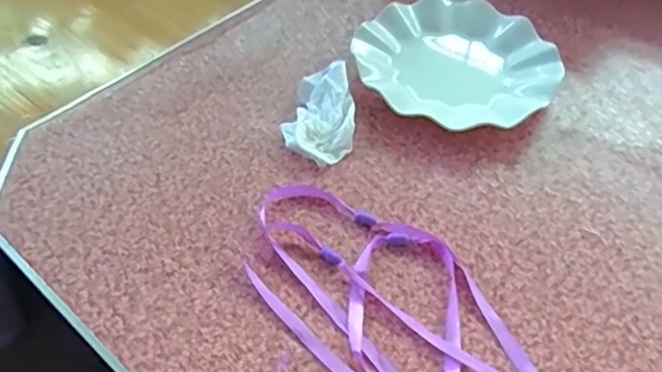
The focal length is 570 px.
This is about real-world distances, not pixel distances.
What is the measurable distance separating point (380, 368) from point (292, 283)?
0.083 metres

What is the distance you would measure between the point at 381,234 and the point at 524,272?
105 mm

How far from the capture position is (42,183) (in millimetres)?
450

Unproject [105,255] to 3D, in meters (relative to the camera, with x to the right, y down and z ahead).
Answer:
(-0.159, 0.049, 0.410)

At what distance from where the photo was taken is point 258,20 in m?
0.577

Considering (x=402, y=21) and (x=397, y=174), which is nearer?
(x=397, y=174)

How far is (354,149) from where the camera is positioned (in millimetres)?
473

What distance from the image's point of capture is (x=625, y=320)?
1.253ft

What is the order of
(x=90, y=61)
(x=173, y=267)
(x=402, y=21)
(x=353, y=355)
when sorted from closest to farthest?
(x=353, y=355) → (x=173, y=267) → (x=402, y=21) → (x=90, y=61)

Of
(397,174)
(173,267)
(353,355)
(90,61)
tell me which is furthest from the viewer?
(90,61)

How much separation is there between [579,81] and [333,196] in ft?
0.893

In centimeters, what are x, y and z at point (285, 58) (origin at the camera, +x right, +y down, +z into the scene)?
(-4.3, -12.1, 54.3)

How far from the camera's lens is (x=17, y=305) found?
41.43 inches

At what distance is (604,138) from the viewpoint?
489 mm

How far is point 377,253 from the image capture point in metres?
0.411

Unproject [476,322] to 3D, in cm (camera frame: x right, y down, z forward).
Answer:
(9.7, 9.1, 38.0)

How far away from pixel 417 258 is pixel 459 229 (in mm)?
43

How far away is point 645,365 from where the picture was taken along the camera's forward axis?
0.364m

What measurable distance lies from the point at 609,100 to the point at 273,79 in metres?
0.311

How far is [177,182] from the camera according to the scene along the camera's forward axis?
0.452 m

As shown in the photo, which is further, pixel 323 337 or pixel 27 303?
pixel 27 303

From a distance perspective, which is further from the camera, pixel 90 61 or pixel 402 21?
pixel 90 61

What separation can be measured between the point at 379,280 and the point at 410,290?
22 mm
